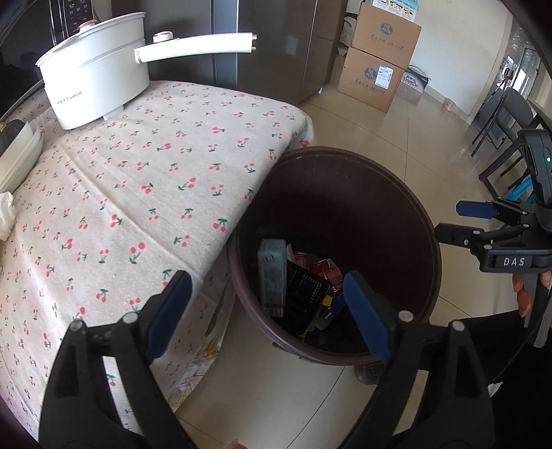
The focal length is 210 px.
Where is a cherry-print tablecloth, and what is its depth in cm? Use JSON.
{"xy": [138, 193], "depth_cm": 17.2}
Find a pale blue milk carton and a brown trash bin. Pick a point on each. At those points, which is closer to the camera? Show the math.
Pale blue milk carton: at (273, 276), depth ~ 34.0 cm
Brown trash bin: at (428, 242), depth ~ 21.4 cm
Depths: 21.4 < 34.0
Closer to the camera: brown trash bin
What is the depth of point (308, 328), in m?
0.34
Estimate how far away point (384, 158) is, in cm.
72.9
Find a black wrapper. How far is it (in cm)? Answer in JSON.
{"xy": [305, 294], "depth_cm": 35.4}
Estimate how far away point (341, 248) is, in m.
0.41
